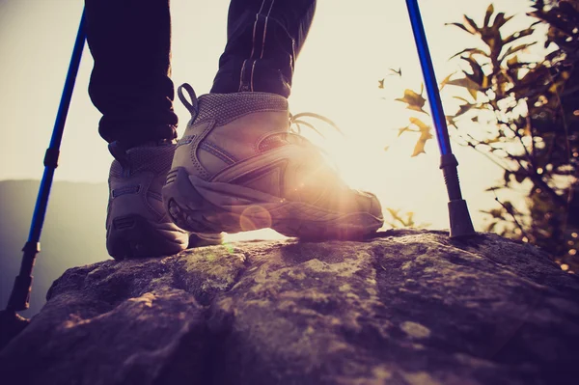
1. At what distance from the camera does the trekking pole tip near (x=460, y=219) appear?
15.0 inches
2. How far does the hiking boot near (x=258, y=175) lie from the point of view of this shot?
15.7 inches
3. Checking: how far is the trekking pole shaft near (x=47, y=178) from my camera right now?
19.2 inches
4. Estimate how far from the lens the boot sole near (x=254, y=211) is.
15.3 inches
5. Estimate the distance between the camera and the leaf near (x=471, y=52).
20.0 inches
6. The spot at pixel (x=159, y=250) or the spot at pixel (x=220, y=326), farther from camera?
the spot at pixel (x=159, y=250)
